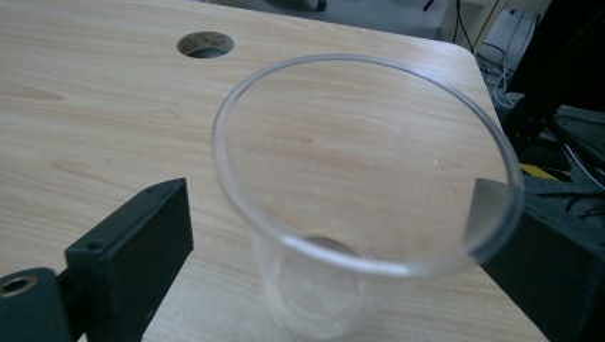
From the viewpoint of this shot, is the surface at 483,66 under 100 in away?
yes
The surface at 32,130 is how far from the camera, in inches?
Approximately 7.8 in.
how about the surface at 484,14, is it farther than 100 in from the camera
no
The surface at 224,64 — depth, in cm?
Close to 26.3 cm.
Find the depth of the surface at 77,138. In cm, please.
It's 19.5 cm away.
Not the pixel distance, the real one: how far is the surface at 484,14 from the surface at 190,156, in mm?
It's about 1366 mm.
